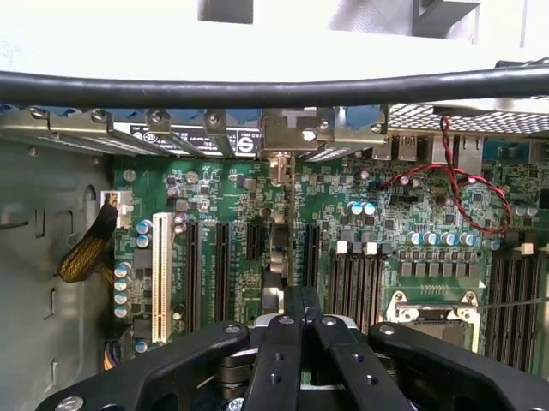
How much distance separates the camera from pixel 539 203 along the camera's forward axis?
0.25m

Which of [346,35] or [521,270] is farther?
[521,270]

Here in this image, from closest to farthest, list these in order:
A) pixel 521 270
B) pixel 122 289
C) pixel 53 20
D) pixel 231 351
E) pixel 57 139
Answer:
pixel 53 20
pixel 231 351
pixel 57 139
pixel 122 289
pixel 521 270

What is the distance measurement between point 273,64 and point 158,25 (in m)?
0.03

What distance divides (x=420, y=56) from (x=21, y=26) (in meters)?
0.10

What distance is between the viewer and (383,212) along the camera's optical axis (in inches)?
9.60

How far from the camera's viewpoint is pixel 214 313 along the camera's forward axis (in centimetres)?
23.8

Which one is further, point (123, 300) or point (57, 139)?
point (123, 300)

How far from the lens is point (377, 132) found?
128mm

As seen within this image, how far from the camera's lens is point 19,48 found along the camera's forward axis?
77mm

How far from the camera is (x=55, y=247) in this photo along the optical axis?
17.6 cm

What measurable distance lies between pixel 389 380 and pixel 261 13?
24.9 centimetres

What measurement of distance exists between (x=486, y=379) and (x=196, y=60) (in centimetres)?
10.3

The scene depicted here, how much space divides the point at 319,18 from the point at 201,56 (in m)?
0.20

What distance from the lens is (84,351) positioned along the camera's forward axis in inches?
8.24

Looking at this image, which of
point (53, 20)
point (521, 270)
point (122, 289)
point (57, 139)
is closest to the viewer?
point (53, 20)

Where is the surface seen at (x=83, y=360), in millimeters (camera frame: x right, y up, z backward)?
(-119, -94, -208)

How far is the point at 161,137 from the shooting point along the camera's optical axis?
13.8 centimetres

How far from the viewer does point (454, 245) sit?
0.25 meters

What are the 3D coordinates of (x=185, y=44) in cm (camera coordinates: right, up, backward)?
(-2.1, 3.9, -8.0)

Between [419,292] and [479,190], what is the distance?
0.289 ft

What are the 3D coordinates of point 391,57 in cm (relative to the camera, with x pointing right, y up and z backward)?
(3.0, 3.8, -8.4)

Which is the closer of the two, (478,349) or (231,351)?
(231,351)
